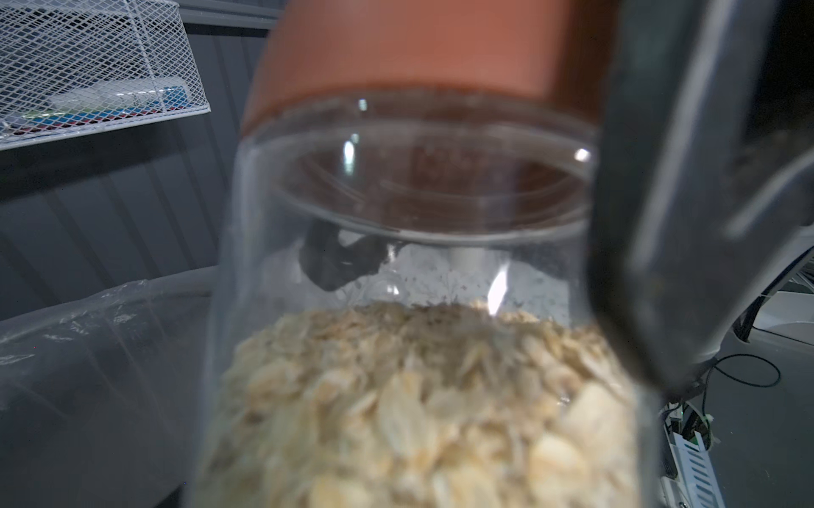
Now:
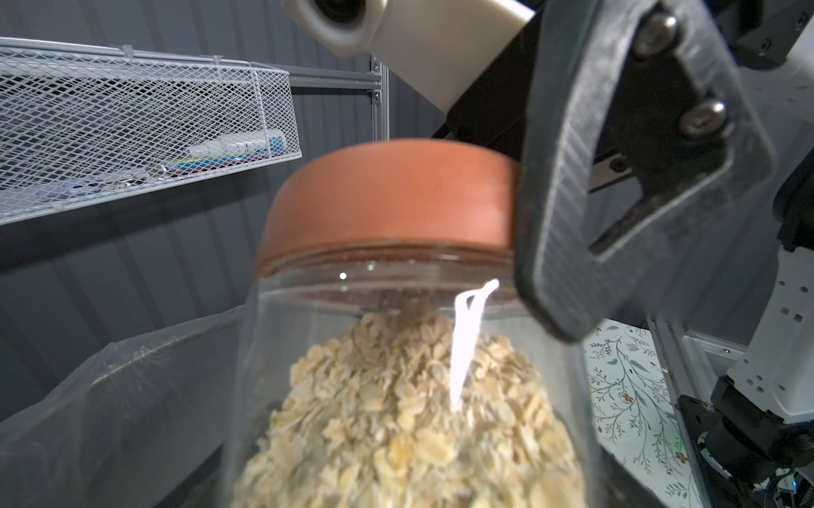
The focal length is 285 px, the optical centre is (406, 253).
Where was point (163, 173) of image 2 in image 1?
[4, 129]
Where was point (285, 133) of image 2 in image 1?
[187, 82]
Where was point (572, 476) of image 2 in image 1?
moved
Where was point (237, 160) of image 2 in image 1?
[121, 114]
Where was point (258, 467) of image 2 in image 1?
moved
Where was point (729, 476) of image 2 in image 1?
hidden
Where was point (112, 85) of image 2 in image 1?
out of view
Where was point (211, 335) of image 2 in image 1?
[68, 324]
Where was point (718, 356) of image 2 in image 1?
hidden
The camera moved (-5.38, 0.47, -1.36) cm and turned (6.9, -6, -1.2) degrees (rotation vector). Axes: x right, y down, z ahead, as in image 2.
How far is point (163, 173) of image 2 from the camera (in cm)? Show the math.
Match in image 1: (4, 129)
Lens distortion: small
With the camera's turn undone = (4, 129) rotated by (-6.9, 6, 1.2) degrees = (97, 173)
Parallax in x = 97 - 163 = -66 px
Pixels from centre = 97 - 406 = -309 px
Depth = (focal length * move right - pixels from centre * move ahead) / parallax = (285 * (-5.38) - (-309) * (-1.36)) / (-66) = (-1533.3 - 420.24) / (-66) = -1953.54 / (-66) = 29.6 cm
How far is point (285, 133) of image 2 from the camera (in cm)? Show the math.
Match in image 1: (187, 82)
Lens distortion: small, but non-square pixels can throw off triangulation
Depth: about 41.7 cm
